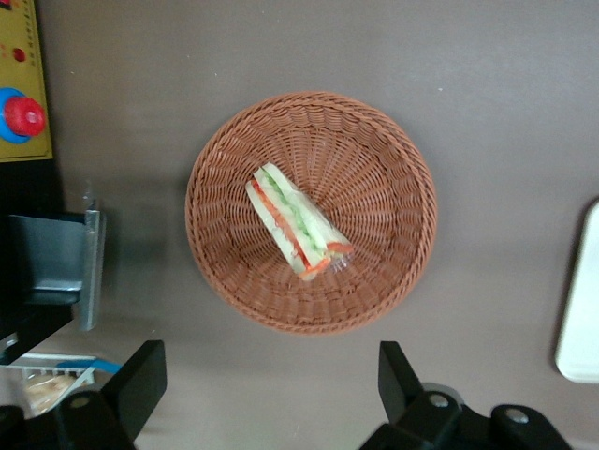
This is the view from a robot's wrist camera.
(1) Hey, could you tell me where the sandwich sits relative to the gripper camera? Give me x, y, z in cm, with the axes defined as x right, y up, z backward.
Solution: [-0.4, 0.6, -37.8]
